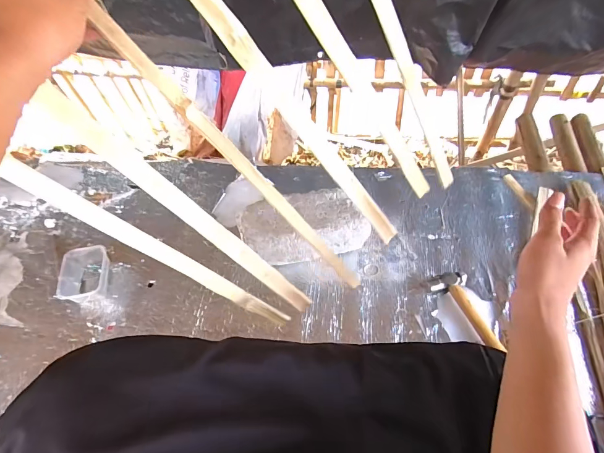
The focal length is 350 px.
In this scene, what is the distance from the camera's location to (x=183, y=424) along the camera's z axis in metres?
0.375

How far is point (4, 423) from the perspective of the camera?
380 millimetres

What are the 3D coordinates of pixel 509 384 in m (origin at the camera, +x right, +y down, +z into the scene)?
(0.203, 0.155, 0.342)

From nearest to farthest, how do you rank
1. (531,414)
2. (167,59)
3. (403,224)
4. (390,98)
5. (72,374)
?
1. (531,414)
2. (72,374)
3. (403,224)
4. (167,59)
5. (390,98)

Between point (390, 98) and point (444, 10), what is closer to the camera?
point (444, 10)

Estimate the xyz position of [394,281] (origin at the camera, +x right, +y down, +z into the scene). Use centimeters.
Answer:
(18.0, 10.7, 67.8)

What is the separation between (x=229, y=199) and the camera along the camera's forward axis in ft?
2.649

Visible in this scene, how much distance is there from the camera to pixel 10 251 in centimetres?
75.0

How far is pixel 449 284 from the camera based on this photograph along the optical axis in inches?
25.47

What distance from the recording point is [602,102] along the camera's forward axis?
1.264 meters

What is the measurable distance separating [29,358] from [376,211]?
661 millimetres

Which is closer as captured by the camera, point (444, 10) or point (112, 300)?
point (112, 300)

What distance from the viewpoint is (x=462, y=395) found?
0.373m

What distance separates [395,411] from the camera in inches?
15.12

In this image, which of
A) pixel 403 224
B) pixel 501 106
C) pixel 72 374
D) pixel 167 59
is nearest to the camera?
pixel 72 374

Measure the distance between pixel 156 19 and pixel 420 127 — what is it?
1020 millimetres

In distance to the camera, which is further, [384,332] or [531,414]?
[384,332]

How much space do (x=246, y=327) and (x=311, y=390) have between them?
0.263 meters

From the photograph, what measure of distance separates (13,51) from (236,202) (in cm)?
56.3

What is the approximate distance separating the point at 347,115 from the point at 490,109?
55.3cm

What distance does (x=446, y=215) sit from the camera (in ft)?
2.439

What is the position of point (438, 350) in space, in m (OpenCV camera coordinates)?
(0.167, 0.151, 0.427)

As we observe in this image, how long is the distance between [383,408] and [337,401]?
0.052 meters
